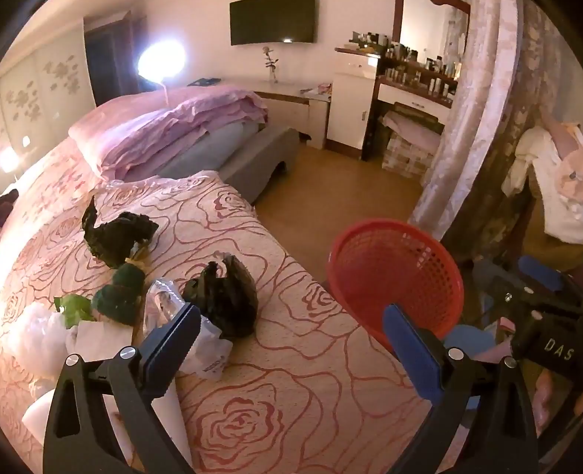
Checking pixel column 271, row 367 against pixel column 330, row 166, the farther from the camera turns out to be pixel column 330, row 166.
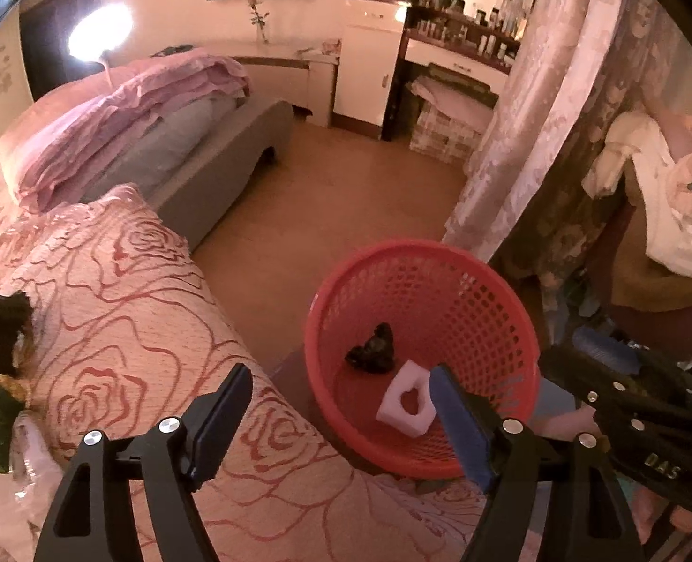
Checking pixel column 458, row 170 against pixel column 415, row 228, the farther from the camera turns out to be pixel column 458, row 170.
